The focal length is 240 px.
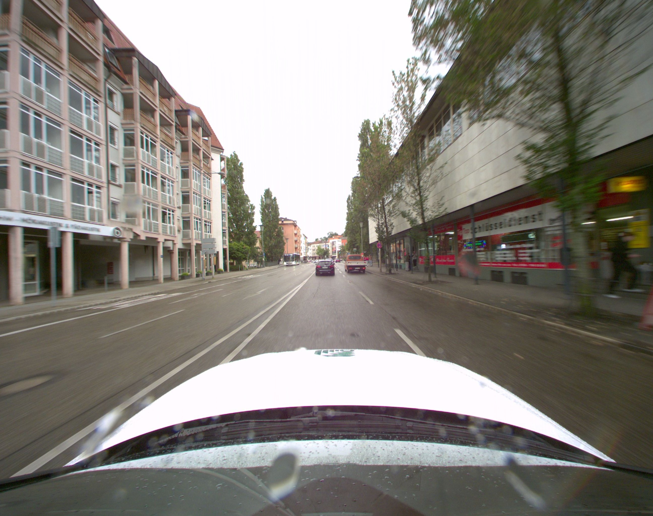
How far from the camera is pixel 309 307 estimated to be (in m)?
7.99

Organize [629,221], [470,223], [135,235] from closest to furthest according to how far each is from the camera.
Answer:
1. [629,221]
2. [470,223]
3. [135,235]

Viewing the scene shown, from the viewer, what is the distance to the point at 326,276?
2201cm

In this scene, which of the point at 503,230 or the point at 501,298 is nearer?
the point at 501,298

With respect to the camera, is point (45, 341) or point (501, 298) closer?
point (45, 341)

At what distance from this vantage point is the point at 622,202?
7.82 meters

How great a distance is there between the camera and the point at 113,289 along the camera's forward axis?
18.4 metres

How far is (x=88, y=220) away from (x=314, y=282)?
14.3 m

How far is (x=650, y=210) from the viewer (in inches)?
277

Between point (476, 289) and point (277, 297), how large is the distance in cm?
825

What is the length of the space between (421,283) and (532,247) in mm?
4952

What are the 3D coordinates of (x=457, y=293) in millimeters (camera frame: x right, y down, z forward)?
(4832, 1382, 9346)

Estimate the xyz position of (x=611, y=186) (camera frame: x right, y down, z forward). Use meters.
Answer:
(8.12, -1.99, 7.07)

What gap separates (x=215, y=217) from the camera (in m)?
35.8

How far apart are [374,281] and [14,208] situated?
61.1 ft

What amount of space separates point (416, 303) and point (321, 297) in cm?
365

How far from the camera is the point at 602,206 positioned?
839 cm

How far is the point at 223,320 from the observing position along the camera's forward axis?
21.7 ft

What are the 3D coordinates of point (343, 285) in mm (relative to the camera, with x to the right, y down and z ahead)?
(694, 1651, 13992)

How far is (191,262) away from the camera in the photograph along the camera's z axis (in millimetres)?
26361

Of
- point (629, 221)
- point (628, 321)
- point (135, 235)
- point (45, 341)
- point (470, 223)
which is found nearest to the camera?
point (628, 321)

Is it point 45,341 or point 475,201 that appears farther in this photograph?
point 475,201

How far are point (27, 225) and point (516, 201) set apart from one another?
22.9 metres
